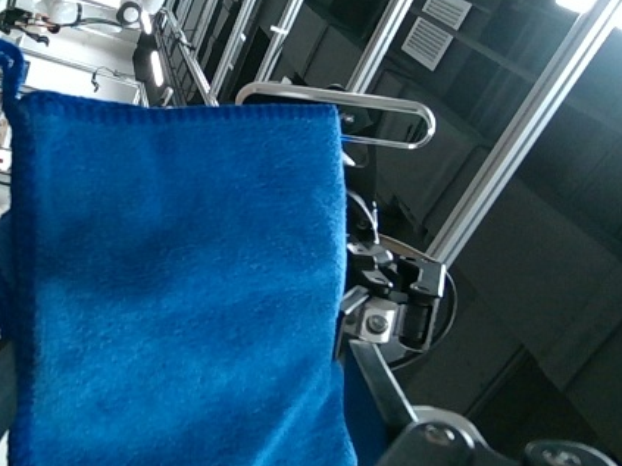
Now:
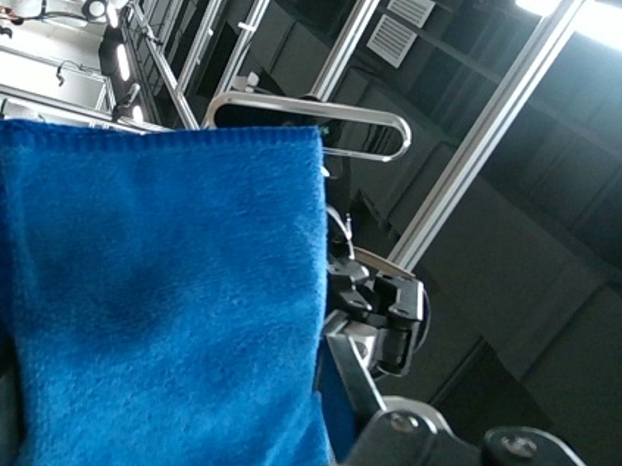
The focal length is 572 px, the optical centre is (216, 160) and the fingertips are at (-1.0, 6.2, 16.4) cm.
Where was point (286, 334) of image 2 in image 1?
[305, 301]
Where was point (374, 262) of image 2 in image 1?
[399, 248]
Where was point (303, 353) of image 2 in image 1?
[322, 321]
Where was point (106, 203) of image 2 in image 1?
[128, 170]
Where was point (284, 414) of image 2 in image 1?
[301, 376]
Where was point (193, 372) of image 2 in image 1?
[206, 328]
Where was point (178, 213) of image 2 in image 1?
[199, 183]
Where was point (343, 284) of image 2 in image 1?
[365, 263]
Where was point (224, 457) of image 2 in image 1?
[242, 414]
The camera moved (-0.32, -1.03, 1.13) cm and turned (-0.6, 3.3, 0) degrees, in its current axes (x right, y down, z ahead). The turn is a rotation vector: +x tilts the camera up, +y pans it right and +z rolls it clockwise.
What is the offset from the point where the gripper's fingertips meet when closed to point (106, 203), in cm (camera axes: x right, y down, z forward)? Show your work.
Match in image 1: (128, 170)
Lens distortion: small
Without the rotation = (128, 170) rotated by (0.6, -3.3, 0) degrees = (94, 164)
Parallax in y = 164 − 203 = -39 px
Pixels from centre = 164 − 160 = 4 px
Depth = (focal length × move down − pixels from centre × move ahead) ÷ parallax = (572 × (-1.03) − 4 × 1.13) ÷ (-39) = (-589.16 − 4.52) ÷ (-39) = -593.68 ÷ (-39) = 15.2 cm
Right of the camera = (x − centre x) × depth ÷ focal length = (106 − 216) × 15.2 ÷ 572 = -2.9 cm
Down from the camera = (y − centre y) × depth ÷ focal length = (203 − 160) × 15.2 ÷ 572 = 1.1 cm
From the fingertips = (right, down, depth) − fingertips = (-2.9, 1.1, 15.2) − (-1.0, 6.2, 16.4) = (-1.9, -5.1, -1.2) cm
Between the fingers? no
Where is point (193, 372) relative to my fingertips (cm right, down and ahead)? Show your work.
Match in image 1: (206, 328)
Lens distortion: small
Without the rotation = (206, 328) rotated by (0.6, -3.3, 0) degrees = (173, 322)
Parallax in y = 322 − 372 = -50 px
Pixels from centre = 322 − 160 = 162 px
Depth = (focal length × move down − pixels from centre × move ahead) ÷ parallax = (572 × (-1.03) − 162 × 1.13) ÷ (-50) = (-589.16 − 183.06) ÷ (-50) = -772.22 ÷ (-50) = 15.4 cm
Right of the camera = (x − centre x) × depth ÷ focal length = (193 − 216) × 15.4 ÷ 572 = -0.6 cm
Down from the camera = (y − centre y) × depth ÷ focal length = (372 − 160) × 15.4 ÷ 572 = 5.7 cm
From the fingertips = (right, down, depth) − fingertips = (-0.6, 5.7, 15.4) − (-1.0, 6.2, 16.4) = (0.4, -0.5, -1.0) cm
Between the fingers? yes
